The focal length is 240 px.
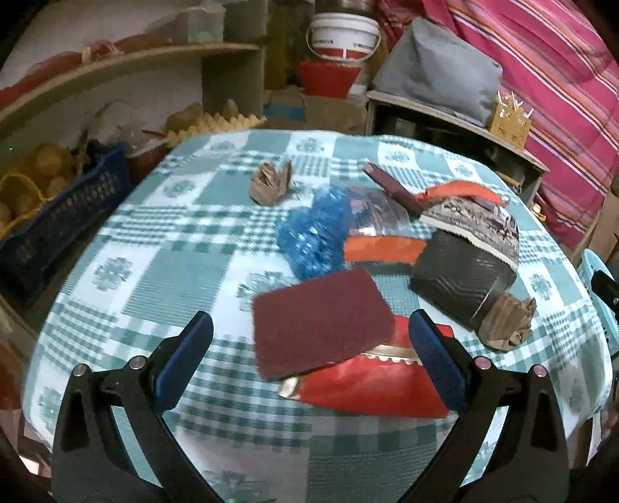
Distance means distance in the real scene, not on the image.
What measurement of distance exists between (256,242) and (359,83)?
0.95m

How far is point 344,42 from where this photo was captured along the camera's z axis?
0.67m

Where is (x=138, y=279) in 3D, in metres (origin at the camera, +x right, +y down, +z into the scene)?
(-0.150, 0.029, 0.170)

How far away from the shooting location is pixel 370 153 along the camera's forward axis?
0.39 metres

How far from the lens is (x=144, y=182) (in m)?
0.29

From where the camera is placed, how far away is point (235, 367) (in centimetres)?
13.1

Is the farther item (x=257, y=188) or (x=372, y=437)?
(x=257, y=188)

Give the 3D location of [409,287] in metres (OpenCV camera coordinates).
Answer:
(0.084, 0.034, 0.187)

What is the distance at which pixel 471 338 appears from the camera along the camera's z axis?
150 millimetres

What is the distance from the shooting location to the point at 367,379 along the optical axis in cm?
11.5

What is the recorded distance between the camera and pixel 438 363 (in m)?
0.07

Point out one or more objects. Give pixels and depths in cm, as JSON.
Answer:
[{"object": "red wrapper", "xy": [378, 383], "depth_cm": 11.2}]

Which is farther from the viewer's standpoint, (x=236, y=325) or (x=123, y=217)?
(x=123, y=217)

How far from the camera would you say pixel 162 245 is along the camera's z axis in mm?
203

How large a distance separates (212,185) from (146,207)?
3.66 inches

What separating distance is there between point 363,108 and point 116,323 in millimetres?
738

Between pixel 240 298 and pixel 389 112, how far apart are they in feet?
2.96

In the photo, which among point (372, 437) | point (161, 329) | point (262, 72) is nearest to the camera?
point (372, 437)
